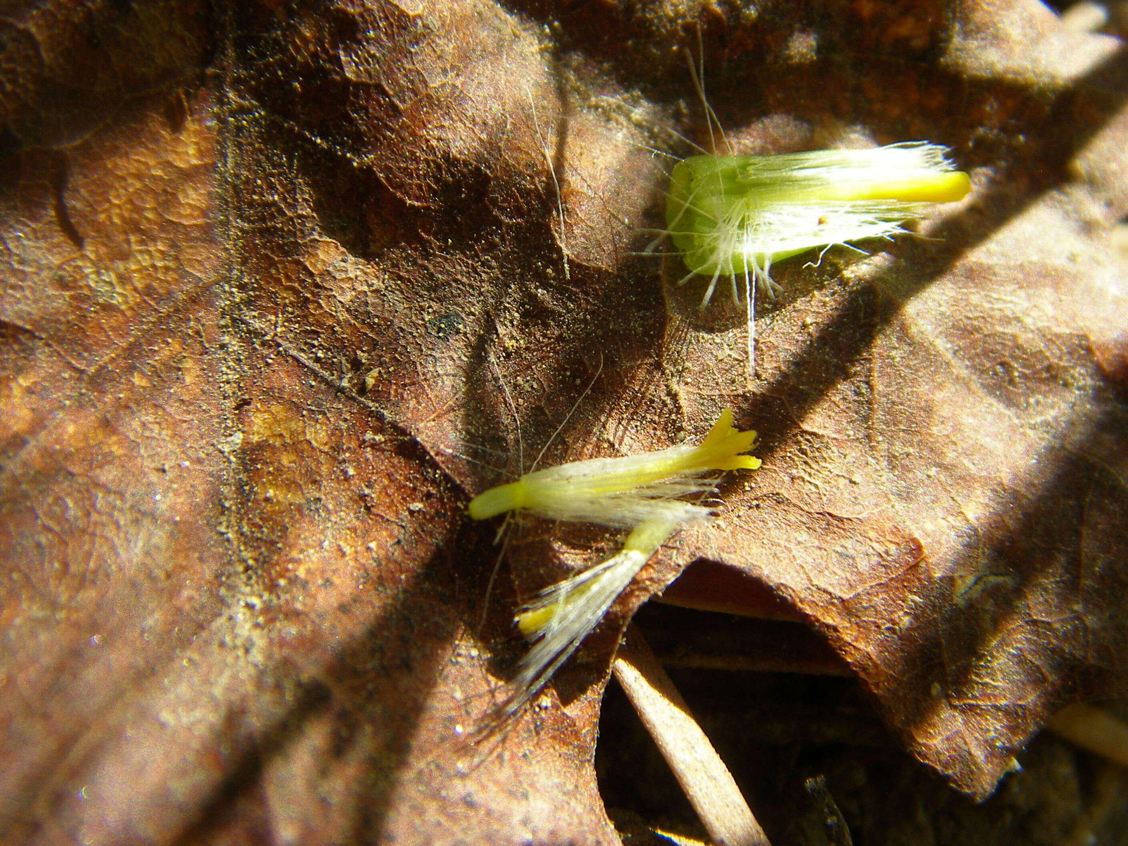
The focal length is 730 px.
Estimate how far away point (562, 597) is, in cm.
2.3
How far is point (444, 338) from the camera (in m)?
0.024
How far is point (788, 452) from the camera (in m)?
0.024
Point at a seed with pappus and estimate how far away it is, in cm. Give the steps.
Pixel: (796, 206)
Opposite edges: (670, 238), (963, 173)
Size in pixels = sqrt((963 - 670)**2 + (238 - 173)**2) = 300 px
Actual size ~ 1.1 cm
Distance from the camera = focal length * actual size / size in pixels = 730 * 1.1 / 300 = 2.7 cm
